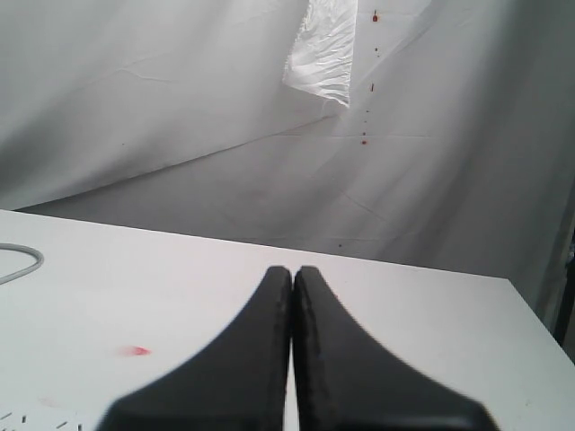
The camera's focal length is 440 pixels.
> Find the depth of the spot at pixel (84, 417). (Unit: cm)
32.4 cm
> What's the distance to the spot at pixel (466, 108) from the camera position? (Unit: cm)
90.1 cm
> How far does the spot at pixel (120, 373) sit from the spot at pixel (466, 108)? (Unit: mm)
789 mm
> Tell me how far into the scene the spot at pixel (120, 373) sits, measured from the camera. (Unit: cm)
41.3 cm
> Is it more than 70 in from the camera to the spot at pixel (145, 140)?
No
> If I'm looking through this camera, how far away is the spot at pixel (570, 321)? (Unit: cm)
89.6 cm
